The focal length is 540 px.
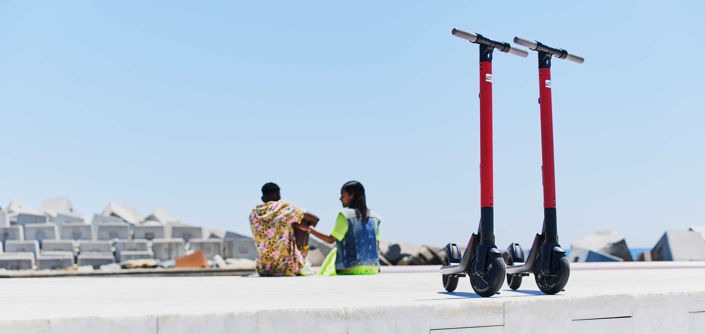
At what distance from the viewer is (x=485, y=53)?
3.26 meters

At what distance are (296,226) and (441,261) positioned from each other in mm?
6625

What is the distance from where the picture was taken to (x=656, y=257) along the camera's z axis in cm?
1266

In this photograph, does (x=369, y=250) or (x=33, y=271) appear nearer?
(x=369, y=250)

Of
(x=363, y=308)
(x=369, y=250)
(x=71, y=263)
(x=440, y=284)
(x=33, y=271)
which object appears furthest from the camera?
(x=71, y=263)

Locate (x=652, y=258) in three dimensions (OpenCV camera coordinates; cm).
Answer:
(715, 220, 1289)

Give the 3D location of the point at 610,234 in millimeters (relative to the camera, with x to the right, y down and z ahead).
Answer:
(6844, 1795, 14352)

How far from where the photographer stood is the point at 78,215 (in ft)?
53.4

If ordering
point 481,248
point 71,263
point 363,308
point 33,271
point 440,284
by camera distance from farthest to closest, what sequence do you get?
point 71,263, point 33,271, point 440,284, point 481,248, point 363,308

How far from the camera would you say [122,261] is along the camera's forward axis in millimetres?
13477

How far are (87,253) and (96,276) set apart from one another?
16.1ft

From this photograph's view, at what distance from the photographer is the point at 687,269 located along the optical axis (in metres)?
7.92

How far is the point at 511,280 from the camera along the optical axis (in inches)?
138

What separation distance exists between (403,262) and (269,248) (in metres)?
6.09

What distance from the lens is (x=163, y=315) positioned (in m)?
2.02

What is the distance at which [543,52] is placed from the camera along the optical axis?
3475 mm

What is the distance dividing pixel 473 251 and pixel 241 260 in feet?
36.0

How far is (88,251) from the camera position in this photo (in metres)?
13.7

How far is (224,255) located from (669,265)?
9776 mm

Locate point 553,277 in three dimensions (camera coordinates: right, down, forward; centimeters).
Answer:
(109, 59, 292)

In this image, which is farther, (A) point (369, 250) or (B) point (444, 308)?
(A) point (369, 250)

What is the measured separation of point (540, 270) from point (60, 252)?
43.5ft
